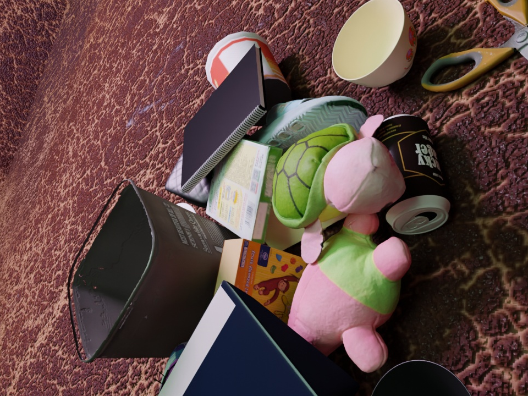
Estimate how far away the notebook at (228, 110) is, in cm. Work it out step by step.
Endpoints: (257, 46), (184, 192)
True size ≈ 25.0 cm
Apparent size = √((257 − 184)² + (192 − 46)²) = 163 px
Focal length ≈ 500 px
Depth = focal length × true size ÷ apparent size = 500 × 25.0 ÷ 163 = 76.7 cm
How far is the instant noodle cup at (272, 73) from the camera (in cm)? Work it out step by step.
Endpoints: (229, 34), (268, 111)
True size ≈ 14.6 cm
Apparent size = √((268 − 229)² + (111 − 34)²) = 86 px
Depth = focal length × true size ÷ apparent size = 500 × 14.6 ÷ 86 = 84.9 cm
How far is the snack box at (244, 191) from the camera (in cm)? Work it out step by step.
Endpoints: (252, 140), (233, 233)
True size ≈ 13.6 cm
Apparent size = √((252 − 233)² + (233 − 140)²) = 95 px
Depth = focal length × true size ÷ apparent size = 500 × 13.6 ÷ 95 = 71.6 cm
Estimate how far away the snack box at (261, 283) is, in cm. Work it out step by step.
Endpoints: (219, 263), (295, 289)
True size ≈ 10.4 cm
Apparent size = √((295 − 219)² + (289 − 263)²) = 80 px
Depth = focal length × true size ÷ apparent size = 500 × 10.4 ÷ 80 = 65.0 cm
